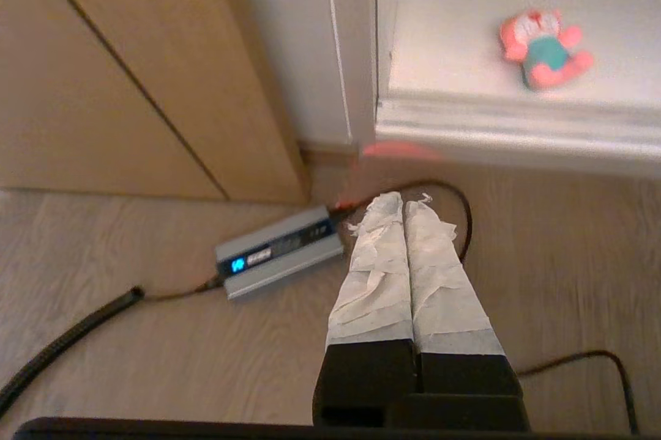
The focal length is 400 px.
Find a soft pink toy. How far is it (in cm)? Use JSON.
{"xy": [535, 40], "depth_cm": 72.3}
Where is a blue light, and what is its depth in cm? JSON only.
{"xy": [236, 264], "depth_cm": 68.0}
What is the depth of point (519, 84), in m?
0.77
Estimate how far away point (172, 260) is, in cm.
74.2
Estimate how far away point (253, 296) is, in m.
0.70
